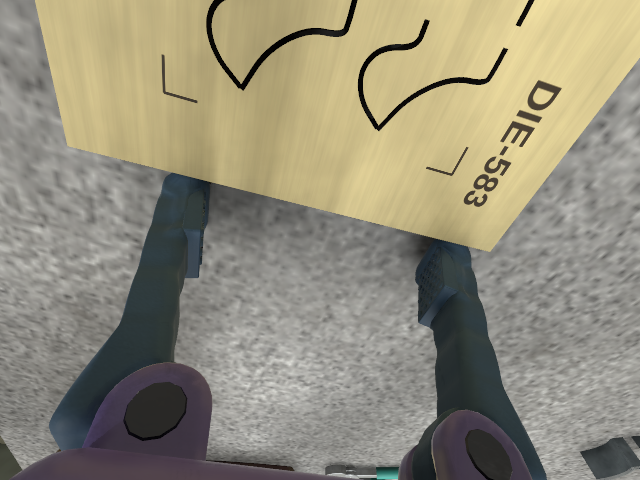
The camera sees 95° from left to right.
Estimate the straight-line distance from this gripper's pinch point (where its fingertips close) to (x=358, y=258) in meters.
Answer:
0.031

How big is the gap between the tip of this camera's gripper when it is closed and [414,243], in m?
0.049

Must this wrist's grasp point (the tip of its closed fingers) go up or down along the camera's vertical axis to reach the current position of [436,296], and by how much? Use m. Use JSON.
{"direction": "down", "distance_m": 0.027}

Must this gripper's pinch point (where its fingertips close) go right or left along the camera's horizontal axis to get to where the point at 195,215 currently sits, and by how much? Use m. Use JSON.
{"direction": "left", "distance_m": 0.043}

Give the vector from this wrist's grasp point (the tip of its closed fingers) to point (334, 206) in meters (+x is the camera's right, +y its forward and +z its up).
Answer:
(0.005, -0.020, 0.007)

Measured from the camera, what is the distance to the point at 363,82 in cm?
9.1

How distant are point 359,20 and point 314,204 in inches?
2.35

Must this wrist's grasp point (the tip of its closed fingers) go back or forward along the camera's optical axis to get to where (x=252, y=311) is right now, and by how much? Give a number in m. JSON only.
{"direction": "forward", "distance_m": 0.043}

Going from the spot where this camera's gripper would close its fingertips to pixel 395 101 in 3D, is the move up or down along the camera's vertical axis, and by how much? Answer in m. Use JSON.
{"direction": "up", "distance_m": 0.038}

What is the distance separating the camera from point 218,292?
170 millimetres

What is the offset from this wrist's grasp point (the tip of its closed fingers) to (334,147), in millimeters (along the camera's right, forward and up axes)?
(4, -33, 26)

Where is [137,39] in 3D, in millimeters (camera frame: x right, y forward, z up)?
(-53, 85, 59)

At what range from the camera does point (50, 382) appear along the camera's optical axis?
230 millimetres

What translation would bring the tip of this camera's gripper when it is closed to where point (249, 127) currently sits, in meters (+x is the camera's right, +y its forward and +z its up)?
(-0.025, -0.037, 0.032)

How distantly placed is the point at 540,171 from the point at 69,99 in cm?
16.3

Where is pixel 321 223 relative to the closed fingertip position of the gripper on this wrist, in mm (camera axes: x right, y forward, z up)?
(0, 6, 2)

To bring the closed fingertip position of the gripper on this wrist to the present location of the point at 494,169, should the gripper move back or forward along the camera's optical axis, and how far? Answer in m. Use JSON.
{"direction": "back", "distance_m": 0.030}

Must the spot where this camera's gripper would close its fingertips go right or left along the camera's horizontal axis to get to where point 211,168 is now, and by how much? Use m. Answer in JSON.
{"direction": "left", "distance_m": 0.041}

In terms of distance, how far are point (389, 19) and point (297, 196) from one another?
0.203ft

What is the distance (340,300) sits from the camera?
0.172 m
